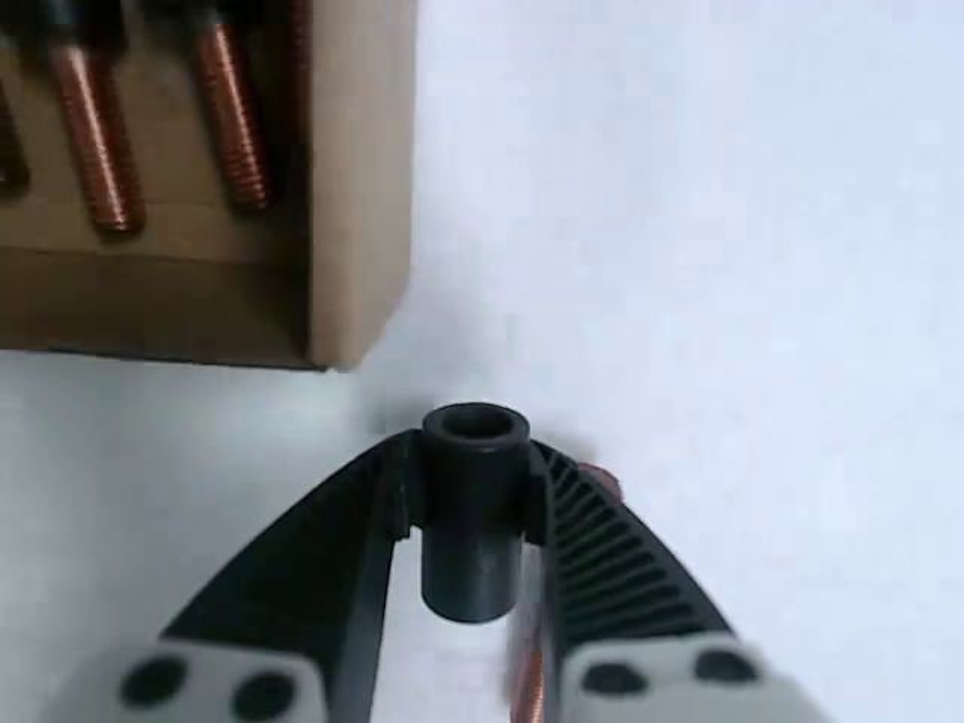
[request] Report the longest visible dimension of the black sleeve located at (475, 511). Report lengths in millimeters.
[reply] Roughly 42 mm
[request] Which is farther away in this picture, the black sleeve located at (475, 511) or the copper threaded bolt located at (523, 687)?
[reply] The copper threaded bolt
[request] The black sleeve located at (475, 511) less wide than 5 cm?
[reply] Yes
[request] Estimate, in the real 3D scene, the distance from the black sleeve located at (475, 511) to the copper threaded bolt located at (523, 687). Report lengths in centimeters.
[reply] Roughly 7 cm
